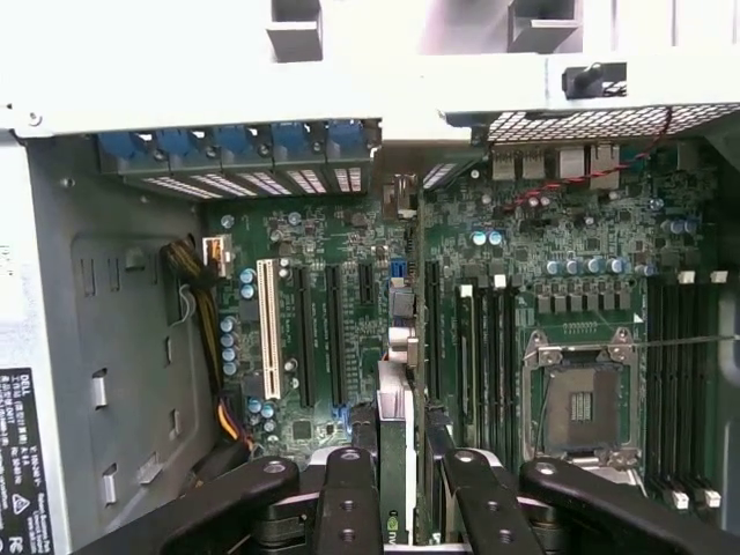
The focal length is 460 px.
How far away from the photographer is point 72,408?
0.506ft

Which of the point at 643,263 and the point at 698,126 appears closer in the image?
the point at 698,126

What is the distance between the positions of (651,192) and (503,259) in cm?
10.3

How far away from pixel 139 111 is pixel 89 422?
0.111 m

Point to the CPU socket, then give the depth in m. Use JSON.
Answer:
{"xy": [578, 405], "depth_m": 0.294}

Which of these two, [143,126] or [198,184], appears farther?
[198,184]

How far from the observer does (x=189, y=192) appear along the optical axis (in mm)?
236

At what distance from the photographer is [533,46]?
278mm

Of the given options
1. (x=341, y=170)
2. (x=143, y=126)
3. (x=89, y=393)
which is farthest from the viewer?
(x=341, y=170)

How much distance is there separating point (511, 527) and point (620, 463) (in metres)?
0.270

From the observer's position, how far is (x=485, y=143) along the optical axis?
0.577 ft

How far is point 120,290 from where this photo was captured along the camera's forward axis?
0.189 m

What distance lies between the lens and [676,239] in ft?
0.944

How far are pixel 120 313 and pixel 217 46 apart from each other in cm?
19.6

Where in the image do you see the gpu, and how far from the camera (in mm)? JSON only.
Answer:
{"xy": [398, 430], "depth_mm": 135}

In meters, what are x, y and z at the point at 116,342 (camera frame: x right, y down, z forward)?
(-0.103, 0.024, 0.184)

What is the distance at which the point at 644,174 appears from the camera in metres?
0.284

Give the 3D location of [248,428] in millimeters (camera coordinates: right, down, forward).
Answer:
(-78, 93, 292)

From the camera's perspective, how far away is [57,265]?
0.491 feet
